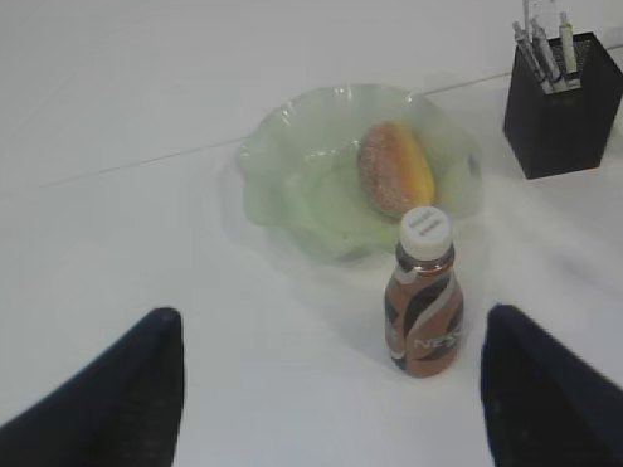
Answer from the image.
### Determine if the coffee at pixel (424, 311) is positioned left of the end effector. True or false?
false

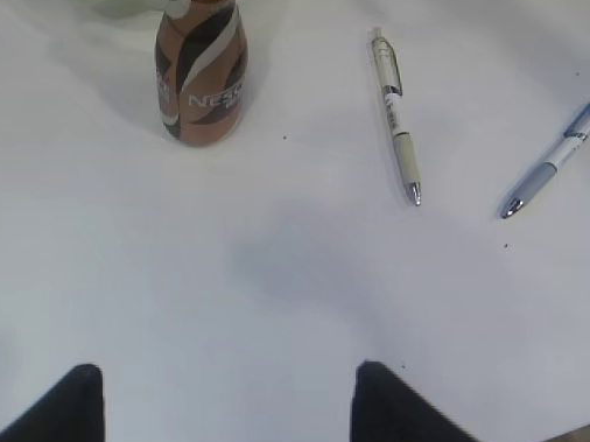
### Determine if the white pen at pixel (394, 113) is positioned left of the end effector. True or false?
false

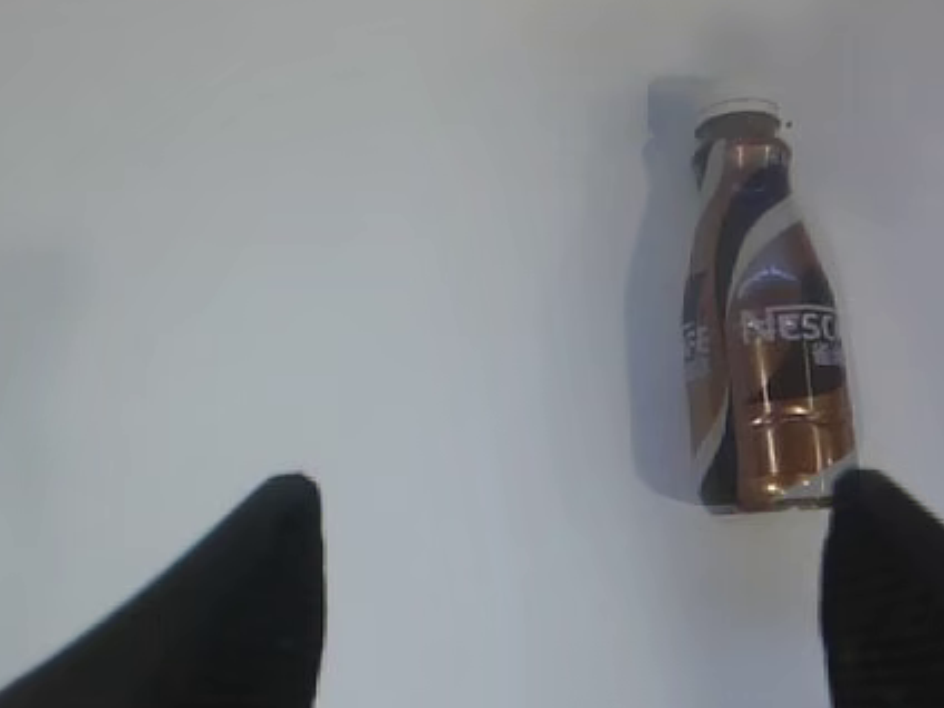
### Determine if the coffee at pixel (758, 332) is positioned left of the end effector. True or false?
false

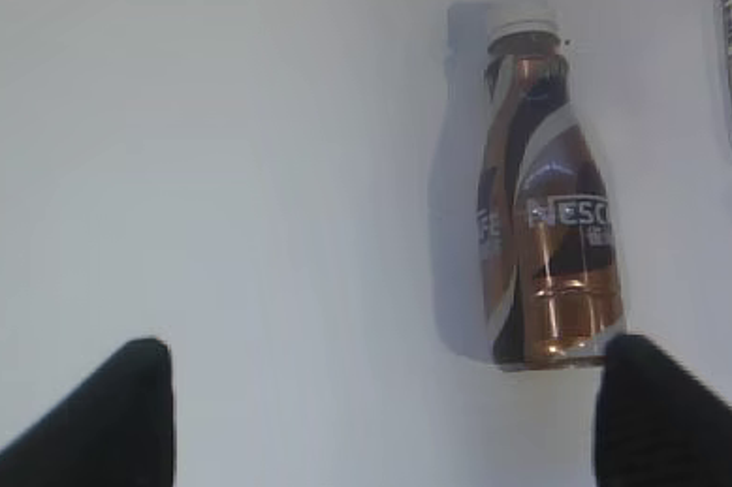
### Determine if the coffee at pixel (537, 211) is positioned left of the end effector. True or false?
false

